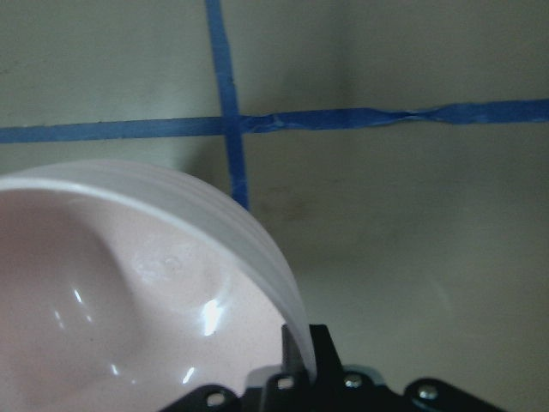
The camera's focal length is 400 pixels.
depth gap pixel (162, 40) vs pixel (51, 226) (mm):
34
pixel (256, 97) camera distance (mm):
204
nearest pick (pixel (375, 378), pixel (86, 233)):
pixel (86, 233)
